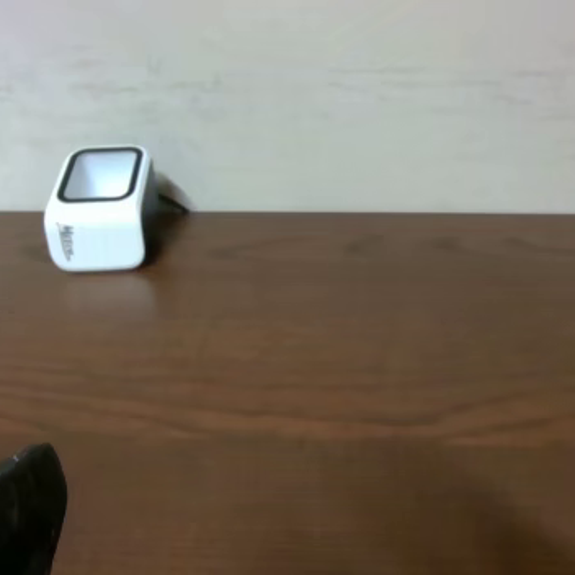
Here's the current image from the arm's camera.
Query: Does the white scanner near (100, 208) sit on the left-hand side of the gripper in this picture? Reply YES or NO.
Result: YES
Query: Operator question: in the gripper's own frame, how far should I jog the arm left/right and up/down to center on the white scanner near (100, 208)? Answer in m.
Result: left 0.199, down 0.055
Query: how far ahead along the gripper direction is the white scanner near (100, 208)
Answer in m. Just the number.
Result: 0.380
